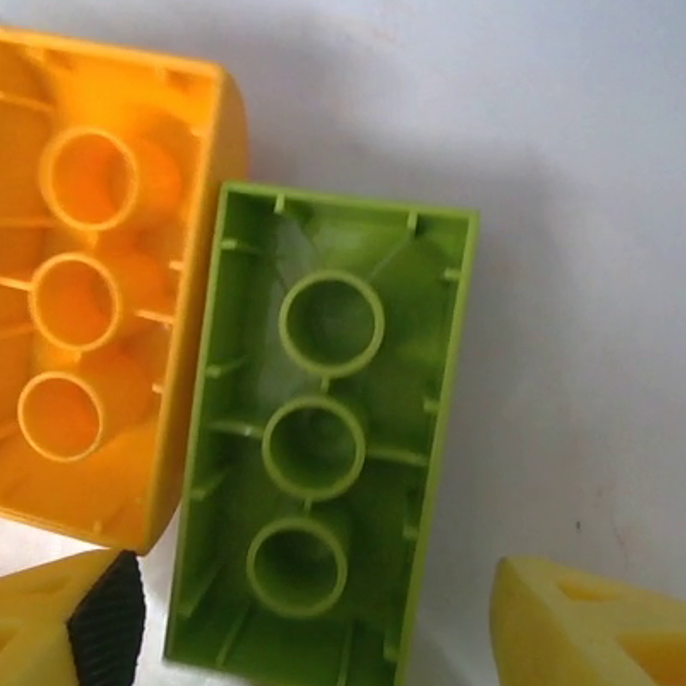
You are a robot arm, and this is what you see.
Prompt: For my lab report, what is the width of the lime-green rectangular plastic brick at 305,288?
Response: roughly 3.1 centimeters

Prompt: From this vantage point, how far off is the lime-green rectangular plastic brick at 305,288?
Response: roughly 8.3 centimeters

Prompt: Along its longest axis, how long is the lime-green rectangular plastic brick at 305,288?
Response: roughly 6.4 centimeters

